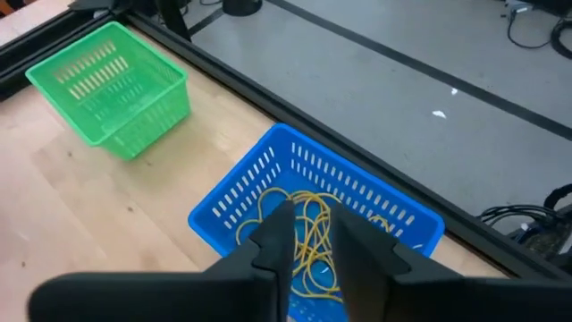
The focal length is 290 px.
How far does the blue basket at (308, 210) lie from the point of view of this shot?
0.26 m

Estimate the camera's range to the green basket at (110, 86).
0.37 m

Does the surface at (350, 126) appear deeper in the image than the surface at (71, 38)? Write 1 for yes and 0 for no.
1

